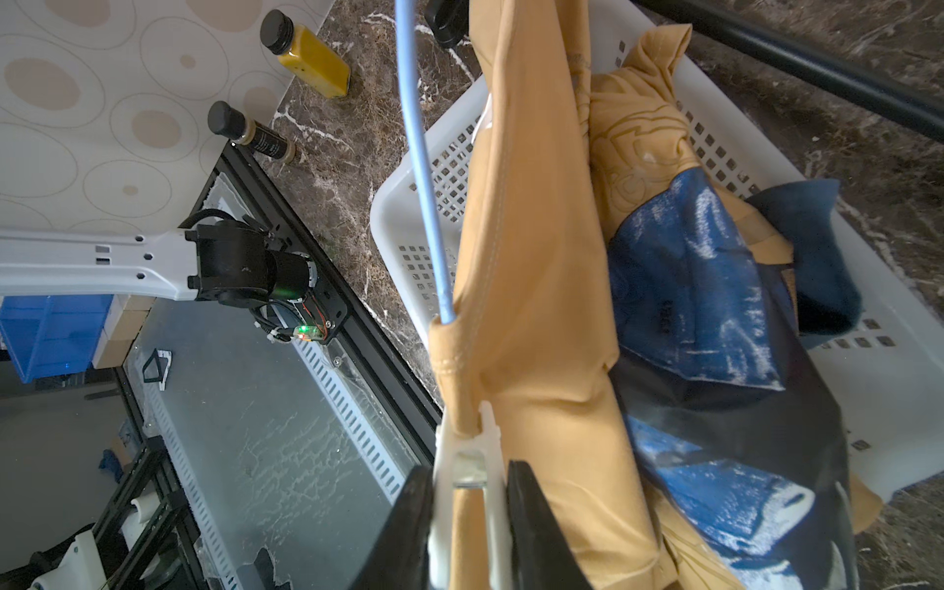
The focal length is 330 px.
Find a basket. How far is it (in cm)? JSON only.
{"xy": [857, 363], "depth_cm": 20.5}
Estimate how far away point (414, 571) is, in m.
0.062
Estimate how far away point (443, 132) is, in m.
0.290
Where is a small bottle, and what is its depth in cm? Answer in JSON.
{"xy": [300, 50], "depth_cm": 40.4}
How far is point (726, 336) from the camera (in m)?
0.130
